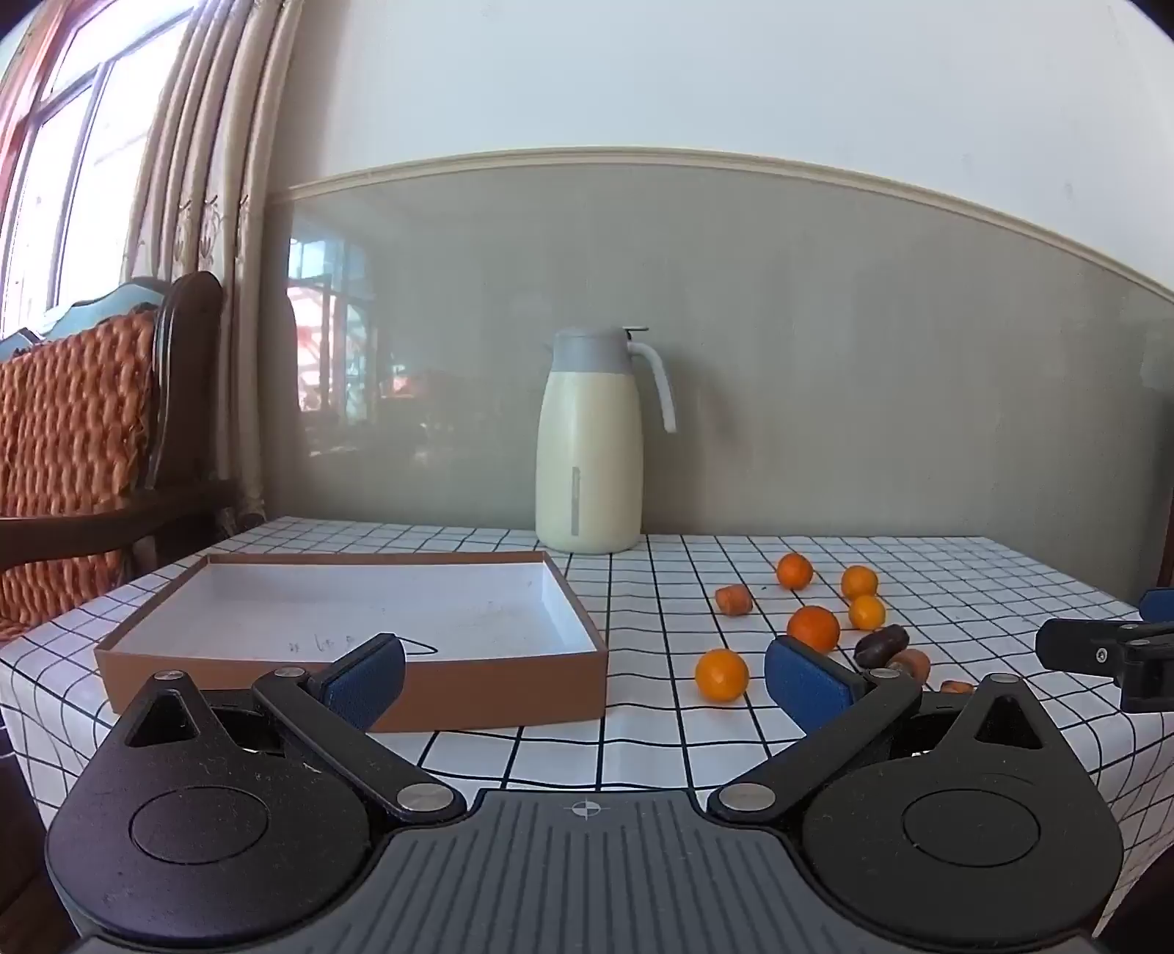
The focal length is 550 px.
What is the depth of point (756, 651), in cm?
41.1
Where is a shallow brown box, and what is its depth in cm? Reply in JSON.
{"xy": [238, 617], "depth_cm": 40.9}
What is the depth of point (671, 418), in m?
0.654
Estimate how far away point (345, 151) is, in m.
0.742
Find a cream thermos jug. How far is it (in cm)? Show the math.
Location: (588, 475)
Edges: (599, 553), (613, 328)
Span in pixels = √((613 - 599)² + (553 - 328)²) = 225 px
Real span ≈ 27.1 cm
Distance from the camera = focal length × real span / span in pixels = 550 × 27.1 / 225 = 66.2 cm
